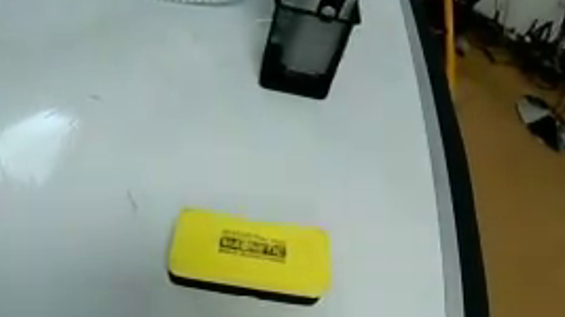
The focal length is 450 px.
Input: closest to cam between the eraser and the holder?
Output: the eraser
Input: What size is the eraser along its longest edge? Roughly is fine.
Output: roughly 11 cm
